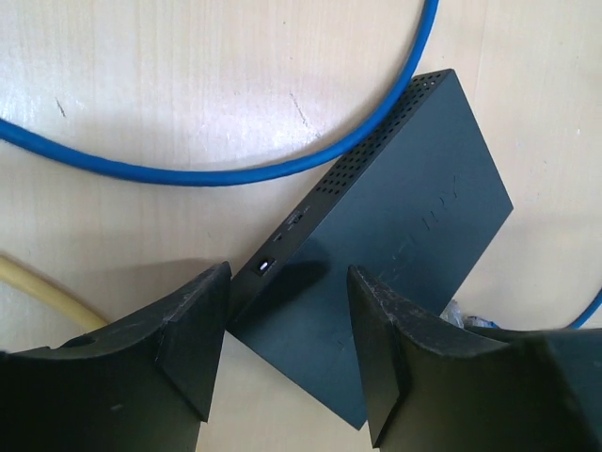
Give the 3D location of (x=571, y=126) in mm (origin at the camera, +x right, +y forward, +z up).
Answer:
(211, 287, 82)

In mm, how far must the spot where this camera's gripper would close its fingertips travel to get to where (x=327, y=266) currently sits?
17

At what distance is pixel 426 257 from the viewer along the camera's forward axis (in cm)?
18.8

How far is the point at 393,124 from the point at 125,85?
11.2 centimetres

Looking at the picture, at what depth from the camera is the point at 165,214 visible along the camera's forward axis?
0.472ft

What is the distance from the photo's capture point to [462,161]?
0.187m

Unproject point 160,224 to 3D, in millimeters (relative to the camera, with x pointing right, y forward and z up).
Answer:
(-56, 144, 3)

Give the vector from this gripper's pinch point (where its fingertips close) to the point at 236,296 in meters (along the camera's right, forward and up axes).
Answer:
(-0.022, 0.001, -0.010)

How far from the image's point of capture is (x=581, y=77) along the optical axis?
0.281 metres

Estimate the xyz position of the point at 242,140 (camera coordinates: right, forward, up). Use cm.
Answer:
(-2.6, 15.4, 3.8)

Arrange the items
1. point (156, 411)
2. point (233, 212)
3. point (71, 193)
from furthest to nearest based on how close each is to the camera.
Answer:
point (233, 212) > point (71, 193) > point (156, 411)

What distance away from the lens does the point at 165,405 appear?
8.3 cm

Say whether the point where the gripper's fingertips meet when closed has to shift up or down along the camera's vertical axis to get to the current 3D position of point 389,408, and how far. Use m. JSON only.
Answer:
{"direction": "down", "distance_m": 0.024}

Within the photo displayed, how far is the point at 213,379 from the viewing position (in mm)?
125

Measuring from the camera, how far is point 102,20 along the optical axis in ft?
0.401

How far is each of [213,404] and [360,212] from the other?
11.1cm

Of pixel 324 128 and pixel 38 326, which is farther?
pixel 324 128

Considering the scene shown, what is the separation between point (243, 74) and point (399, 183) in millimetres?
82

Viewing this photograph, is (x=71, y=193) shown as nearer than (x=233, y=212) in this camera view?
Yes

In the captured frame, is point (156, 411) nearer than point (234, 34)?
Yes

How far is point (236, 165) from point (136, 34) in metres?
0.058

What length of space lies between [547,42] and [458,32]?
9.4 cm

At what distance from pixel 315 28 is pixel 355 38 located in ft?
0.073

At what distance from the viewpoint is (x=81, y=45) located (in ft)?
0.396

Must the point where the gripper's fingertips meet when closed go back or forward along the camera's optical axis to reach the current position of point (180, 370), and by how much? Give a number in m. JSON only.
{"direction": "back", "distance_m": 0.057}

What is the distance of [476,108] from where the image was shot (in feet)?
0.742

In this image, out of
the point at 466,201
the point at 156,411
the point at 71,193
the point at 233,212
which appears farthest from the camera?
the point at 466,201
